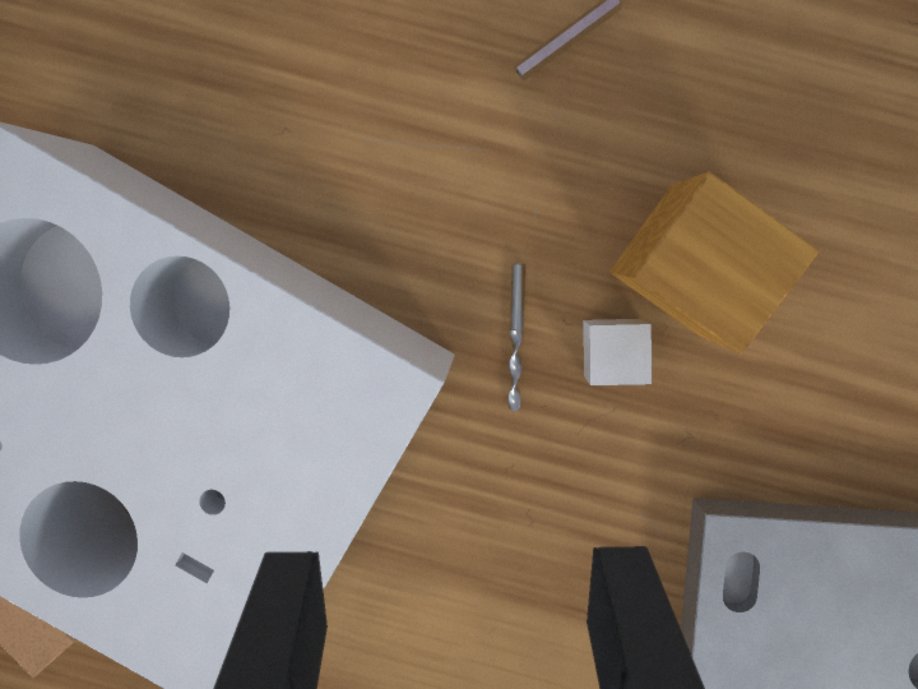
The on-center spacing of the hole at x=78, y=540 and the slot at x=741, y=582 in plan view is 240 mm.
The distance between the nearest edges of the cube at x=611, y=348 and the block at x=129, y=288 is 52 mm.
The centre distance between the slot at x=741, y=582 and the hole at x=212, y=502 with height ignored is 196 mm.
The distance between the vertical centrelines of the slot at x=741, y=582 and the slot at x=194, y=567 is 199 mm.
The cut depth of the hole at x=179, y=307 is 36 mm.
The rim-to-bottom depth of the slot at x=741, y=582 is 8 mm.
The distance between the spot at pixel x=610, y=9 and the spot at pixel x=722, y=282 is 117 mm.
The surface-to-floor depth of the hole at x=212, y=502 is 15 mm.
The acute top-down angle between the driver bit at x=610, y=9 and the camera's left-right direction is 35°.
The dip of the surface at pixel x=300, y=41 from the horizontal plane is 0°.
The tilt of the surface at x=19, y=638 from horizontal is 0°.
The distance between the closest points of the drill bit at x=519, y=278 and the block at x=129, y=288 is 22 mm.
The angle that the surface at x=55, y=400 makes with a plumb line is 90°.
